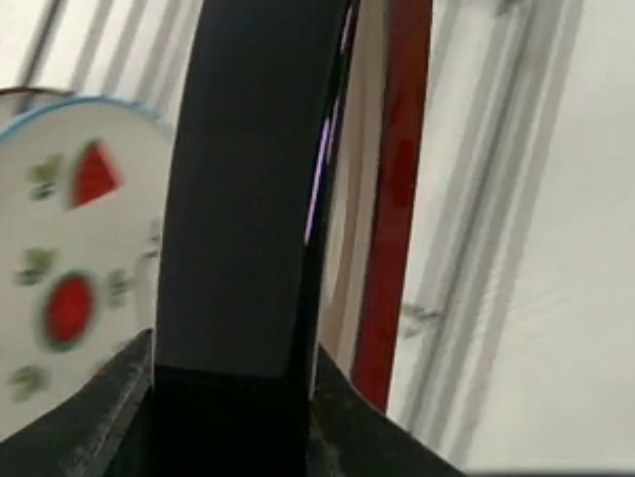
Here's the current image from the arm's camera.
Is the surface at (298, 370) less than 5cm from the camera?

No.

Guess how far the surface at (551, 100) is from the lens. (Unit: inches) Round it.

Approximately 19in.

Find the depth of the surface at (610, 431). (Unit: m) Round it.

Approximately 0.45m.

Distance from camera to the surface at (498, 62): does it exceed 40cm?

Yes.

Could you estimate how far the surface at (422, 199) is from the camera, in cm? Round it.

Approximately 49cm.

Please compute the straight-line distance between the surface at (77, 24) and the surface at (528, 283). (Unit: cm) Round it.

Approximately 33cm.

